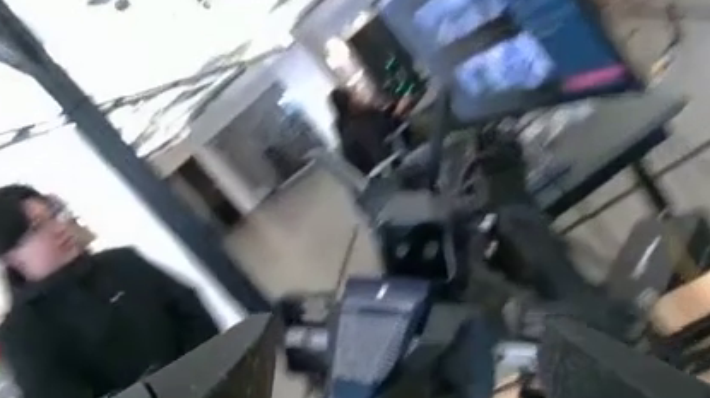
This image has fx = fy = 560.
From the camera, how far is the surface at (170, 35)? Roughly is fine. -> It's roughly 443 centimetres from the lens.
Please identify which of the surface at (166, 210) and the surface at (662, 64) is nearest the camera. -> It's the surface at (166, 210).
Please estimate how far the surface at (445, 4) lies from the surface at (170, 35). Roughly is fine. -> I'd say 373 centimetres.
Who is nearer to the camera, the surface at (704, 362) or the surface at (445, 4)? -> The surface at (704, 362) is closest.
